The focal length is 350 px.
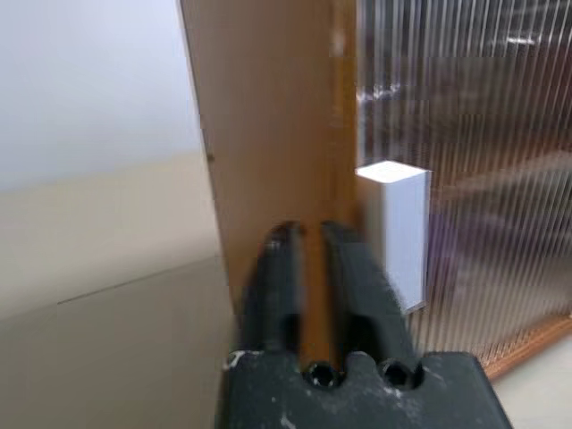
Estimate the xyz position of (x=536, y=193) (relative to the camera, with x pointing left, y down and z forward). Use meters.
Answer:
(-0.131, -0.011, 0.181)

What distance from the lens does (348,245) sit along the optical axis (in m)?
0.09

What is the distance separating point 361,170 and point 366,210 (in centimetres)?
1.4

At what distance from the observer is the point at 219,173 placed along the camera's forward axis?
24.5cm

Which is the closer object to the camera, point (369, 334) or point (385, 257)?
point (369, 334)

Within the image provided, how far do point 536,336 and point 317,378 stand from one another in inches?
10.23

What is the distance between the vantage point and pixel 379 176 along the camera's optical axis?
4.44 inches

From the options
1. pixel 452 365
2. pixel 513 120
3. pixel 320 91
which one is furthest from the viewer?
pixel 513 120

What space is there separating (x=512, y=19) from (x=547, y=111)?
4.5cm

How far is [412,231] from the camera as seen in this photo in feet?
0.40

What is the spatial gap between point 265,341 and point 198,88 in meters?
0.22

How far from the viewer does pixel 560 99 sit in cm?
15.9

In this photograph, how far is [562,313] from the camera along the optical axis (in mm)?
256

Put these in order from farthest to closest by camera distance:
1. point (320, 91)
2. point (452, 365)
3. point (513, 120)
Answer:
1. point (513, 120)
2. point (320, 91)
3. point (452, 365)

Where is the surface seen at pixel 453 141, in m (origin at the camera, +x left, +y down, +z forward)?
(-0.066, -0.029, 0.137)

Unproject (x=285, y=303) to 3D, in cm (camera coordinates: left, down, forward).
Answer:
(0.0, 1.9, 7.6)

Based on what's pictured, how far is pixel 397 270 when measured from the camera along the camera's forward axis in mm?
122

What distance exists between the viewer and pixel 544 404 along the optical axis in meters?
0.21

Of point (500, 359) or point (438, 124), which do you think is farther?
point (500, 359)

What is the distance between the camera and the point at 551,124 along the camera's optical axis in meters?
0.16

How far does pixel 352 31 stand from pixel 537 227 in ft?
0.54

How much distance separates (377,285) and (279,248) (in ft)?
0.09
